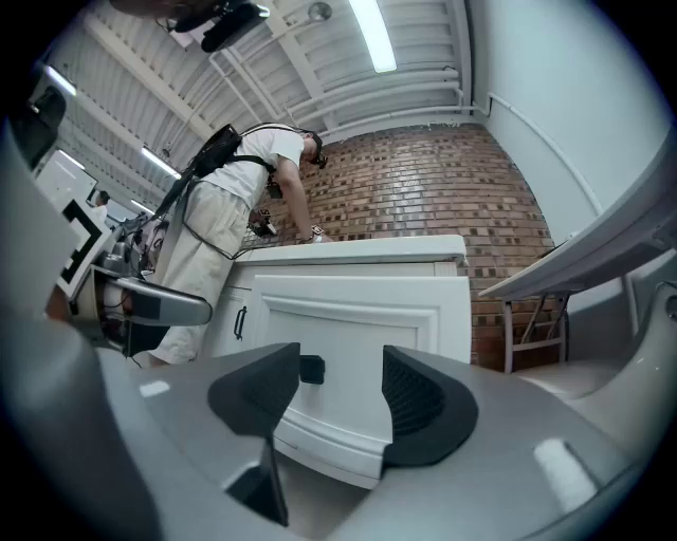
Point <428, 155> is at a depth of 928mm.
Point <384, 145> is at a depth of 1142mm.
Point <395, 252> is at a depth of 343mm.
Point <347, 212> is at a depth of 1061mm.
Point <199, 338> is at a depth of 429mm.
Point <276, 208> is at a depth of 1451mm.
